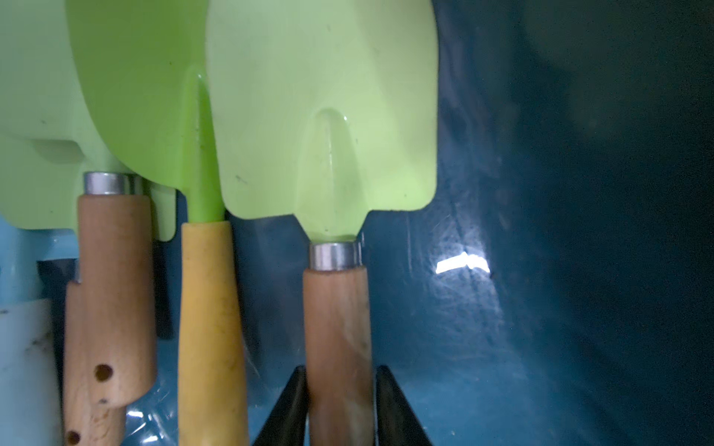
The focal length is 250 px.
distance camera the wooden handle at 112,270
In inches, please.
Approximately 4 inches.
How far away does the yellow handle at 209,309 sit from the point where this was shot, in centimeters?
Approximately 9 centimeters.
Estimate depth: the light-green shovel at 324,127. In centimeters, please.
Approximately 8 centimeters.
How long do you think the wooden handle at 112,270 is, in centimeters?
Approximately 8 centimeters.
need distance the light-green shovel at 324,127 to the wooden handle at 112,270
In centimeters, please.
Approximately 9 centimeters.
